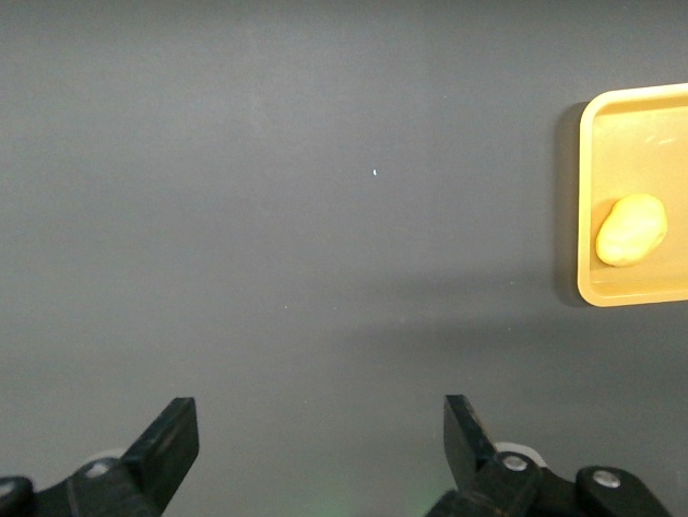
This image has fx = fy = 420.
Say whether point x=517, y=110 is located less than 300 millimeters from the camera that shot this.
nope
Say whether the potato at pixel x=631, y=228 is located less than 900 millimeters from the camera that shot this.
yep
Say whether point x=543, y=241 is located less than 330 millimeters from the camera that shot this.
nope
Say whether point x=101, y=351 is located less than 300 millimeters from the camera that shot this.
nope
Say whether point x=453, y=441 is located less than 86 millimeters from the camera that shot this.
nope
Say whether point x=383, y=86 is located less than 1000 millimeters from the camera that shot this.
yep
